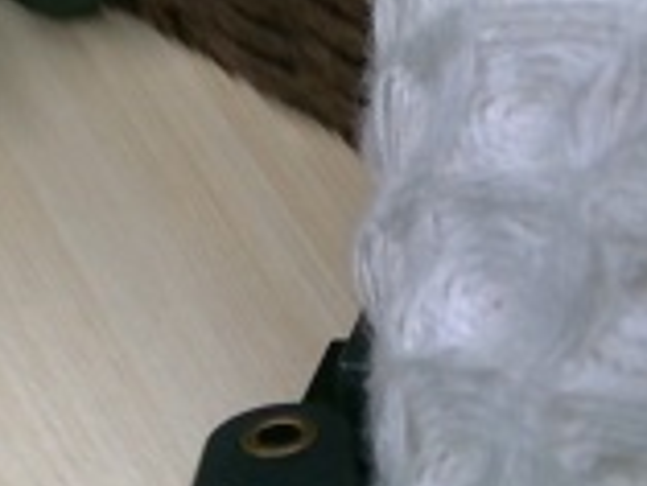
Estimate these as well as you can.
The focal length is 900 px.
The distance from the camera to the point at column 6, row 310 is 7.6 in.
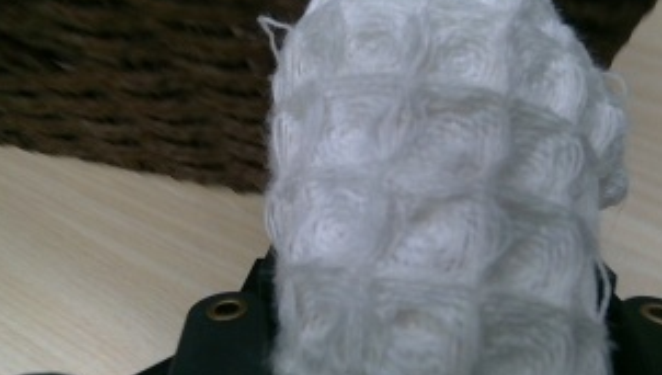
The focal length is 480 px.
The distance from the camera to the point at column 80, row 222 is 7.1 in.
